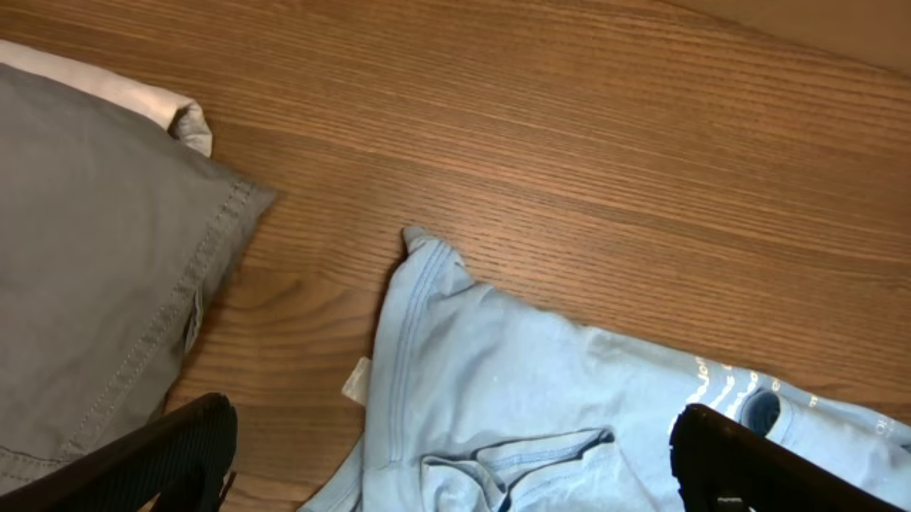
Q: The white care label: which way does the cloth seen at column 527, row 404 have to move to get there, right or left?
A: left
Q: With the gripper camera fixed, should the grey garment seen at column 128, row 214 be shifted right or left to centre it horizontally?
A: right
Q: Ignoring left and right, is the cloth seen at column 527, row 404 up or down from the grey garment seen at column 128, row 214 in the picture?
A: down
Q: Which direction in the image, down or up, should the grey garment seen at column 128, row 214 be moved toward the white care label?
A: down
